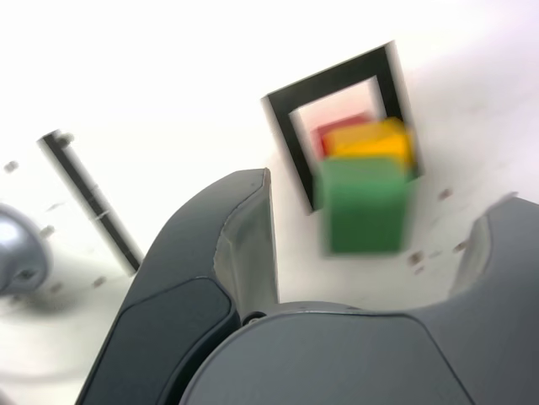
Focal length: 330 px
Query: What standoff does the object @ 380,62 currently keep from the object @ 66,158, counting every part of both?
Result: 16.8 centimetres
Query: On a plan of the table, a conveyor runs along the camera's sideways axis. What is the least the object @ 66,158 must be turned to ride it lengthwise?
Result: 65°
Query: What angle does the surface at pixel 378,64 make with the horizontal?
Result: 0°
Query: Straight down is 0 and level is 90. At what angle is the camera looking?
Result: 25°
